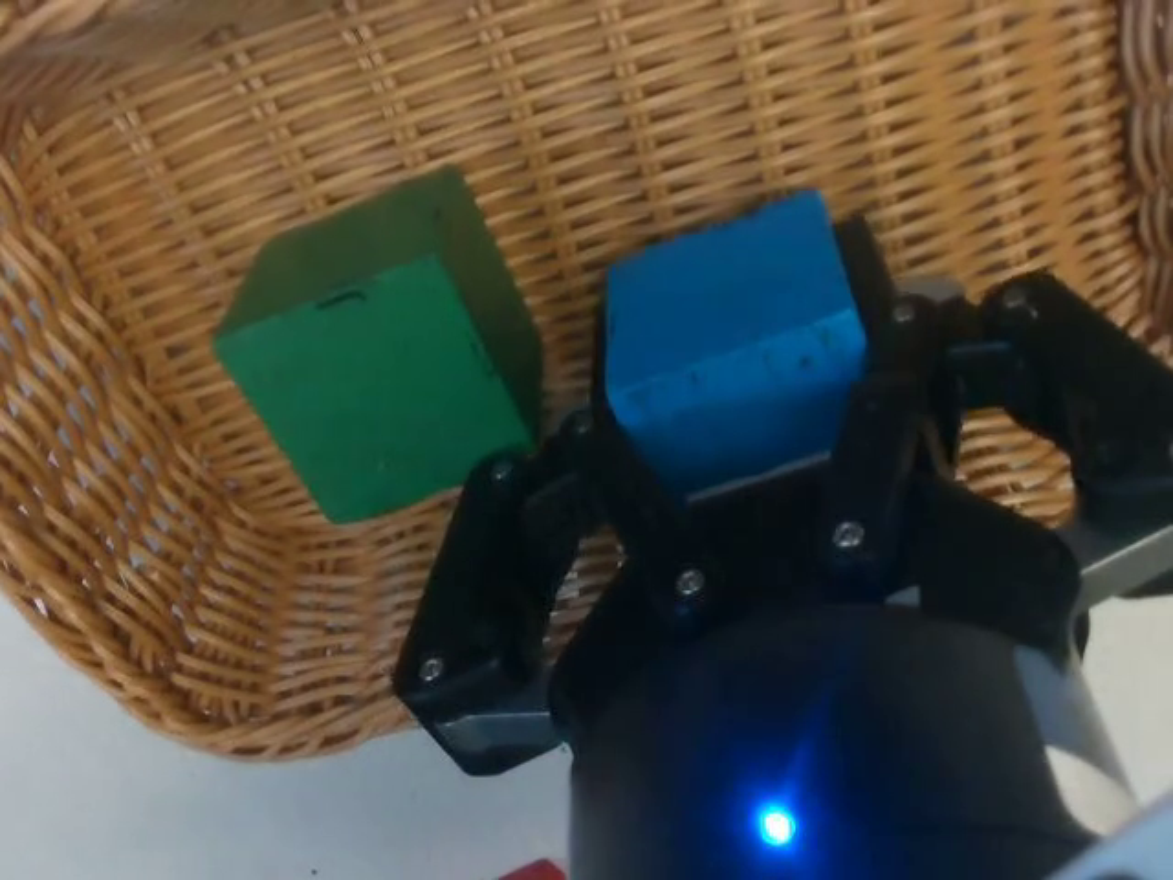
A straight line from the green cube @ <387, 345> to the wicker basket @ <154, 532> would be 11cm long.
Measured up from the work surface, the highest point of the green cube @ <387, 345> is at 7cm.
